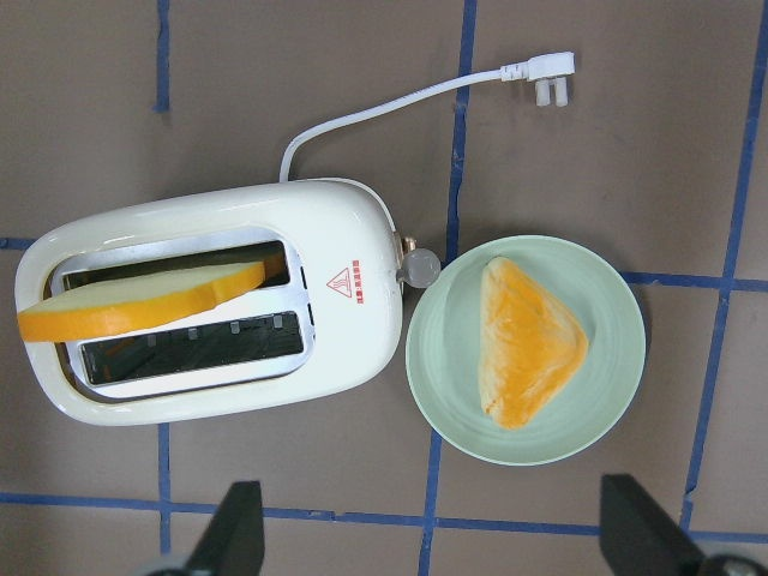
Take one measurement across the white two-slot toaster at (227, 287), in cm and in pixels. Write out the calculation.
Actual span: about 12.9 cm
Opposite edges: (213, 192), (247, 410)
Span in the image = sqrt((247 - 213)^2 + (410 - 192)^2) = 221 px
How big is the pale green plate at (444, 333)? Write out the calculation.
Actual span: about 20.0 cm
Opposite edges: (406, 351), (645, 351)
Span in the image = 645 - 406 = 239 px
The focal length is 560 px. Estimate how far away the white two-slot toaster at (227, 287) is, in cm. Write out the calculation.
Depth = focal length * actual span / span in the image = 560 * 12.9 / 221 = 32.7 cm
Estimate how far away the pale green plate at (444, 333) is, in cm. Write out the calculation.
Depth = focal length * actual span / span in the image = 560 * 20.0 / 239 = 46.9 cm
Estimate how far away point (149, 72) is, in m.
0.451
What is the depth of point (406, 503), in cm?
51.6
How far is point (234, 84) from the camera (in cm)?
45.2
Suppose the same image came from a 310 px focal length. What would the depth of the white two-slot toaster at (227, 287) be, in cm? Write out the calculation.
Depth = focal length * actual span / span in the image = 310 * 12.9 / 221 = 18.1 cm
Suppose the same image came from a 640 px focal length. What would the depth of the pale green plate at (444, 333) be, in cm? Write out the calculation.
Depth = focal length * actual span / span in the image = 640 * 20.0 / 239 = 53.6 cm
